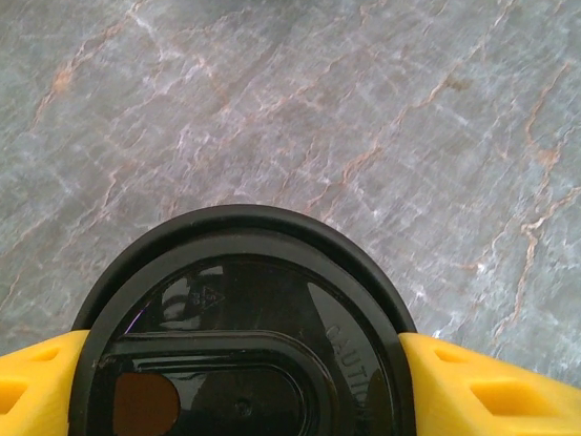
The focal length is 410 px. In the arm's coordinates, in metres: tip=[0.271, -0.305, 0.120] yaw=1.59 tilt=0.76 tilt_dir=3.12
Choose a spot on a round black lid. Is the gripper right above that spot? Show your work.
Round black lid: at (244, 326)
Where the gripper would land: (246, 358)
Gap right in the picture: about 0.000 m
Gap up in the picture: about 0.007 m
Picture right, in the arm's axes = (cos(yaw), sin(yaw)) = (cos(1.59), sin(1.59)) = (-0.019, 1.000)
Picture up, in the arm's axes = (-sin(yaw), cos(yaw)) = (-1.000, -0.019)
Move = gap right * picture right + gap up * picture up = 0.000 * (-0.019, 1.000) + 0.007 * (-1.000, -0.019) = (-0.007, 0.000) m
New position = tip + move = (0.271, -0.305) + (-0.007, 0.000) = (0.264, -0.305) m
Distance to move = sqrt((-0.007)^2 + 0.000^2) = 0.007 m
Lined up (within 0.02 m)? 0.007 < 0.02, so yes
